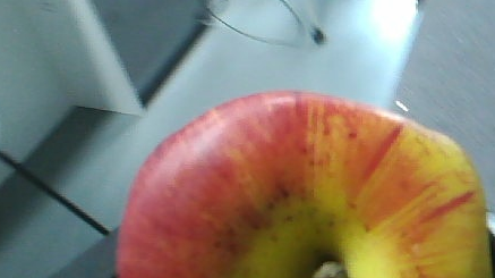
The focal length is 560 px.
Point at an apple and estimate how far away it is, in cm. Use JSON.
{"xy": [304, 254], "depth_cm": 9.1}
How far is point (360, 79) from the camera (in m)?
2.07
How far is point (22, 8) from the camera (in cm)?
188.6
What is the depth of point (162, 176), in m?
0.09
